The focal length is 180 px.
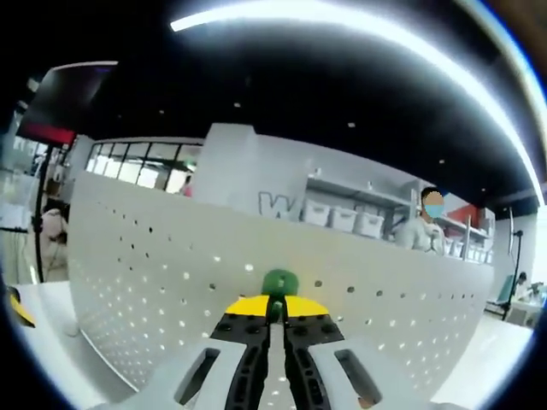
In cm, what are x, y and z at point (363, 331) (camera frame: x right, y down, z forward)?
(7.0, 9.8, 11.0)

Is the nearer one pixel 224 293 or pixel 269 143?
pixel 224 293

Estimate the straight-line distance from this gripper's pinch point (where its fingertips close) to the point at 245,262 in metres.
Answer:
0.038

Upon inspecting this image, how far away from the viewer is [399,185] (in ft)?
7.972

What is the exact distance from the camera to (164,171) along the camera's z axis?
3247 millimetres

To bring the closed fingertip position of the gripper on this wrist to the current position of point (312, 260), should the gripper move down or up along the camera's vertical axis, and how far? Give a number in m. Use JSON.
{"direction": "up", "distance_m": 0.020}

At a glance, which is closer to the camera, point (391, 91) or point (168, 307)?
point (168, 307)

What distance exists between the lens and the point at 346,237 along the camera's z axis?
123 mm

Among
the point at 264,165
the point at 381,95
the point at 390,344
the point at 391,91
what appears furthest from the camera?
the point at 264,165

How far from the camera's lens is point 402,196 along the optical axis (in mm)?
2312

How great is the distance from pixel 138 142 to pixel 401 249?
5081 millimetres

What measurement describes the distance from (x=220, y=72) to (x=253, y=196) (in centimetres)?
178.0

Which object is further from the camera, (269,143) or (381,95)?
(269,143)

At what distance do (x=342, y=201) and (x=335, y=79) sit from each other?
1613mm

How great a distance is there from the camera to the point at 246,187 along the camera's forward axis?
8.476 ft

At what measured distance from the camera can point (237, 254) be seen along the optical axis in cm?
12.9

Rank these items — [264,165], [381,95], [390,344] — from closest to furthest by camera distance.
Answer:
[390,344] → [381,95] → [264,165]

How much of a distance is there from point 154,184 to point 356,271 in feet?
13.649

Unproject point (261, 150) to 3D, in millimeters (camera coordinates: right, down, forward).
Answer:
(-230, -931, 2689)

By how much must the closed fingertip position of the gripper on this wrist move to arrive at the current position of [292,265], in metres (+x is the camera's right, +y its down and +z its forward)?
(0.000, -0.017, -0.004)

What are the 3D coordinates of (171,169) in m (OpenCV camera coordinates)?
(-2.181, -0.857, 3.224)

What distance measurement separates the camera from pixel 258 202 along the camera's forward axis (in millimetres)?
2552

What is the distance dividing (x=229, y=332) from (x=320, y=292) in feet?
0.254

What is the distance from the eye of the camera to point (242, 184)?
8.222 ft

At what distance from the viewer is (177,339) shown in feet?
0.410

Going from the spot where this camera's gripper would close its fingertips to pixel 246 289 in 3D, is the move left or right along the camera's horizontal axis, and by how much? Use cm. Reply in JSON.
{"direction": "left", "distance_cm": 3.4}

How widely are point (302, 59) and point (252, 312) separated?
203.5cm
